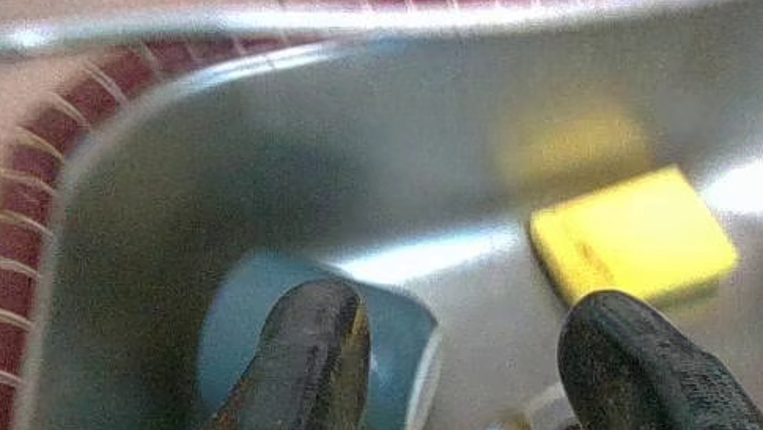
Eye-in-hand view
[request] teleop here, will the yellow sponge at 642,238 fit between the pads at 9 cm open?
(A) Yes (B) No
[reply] (A)
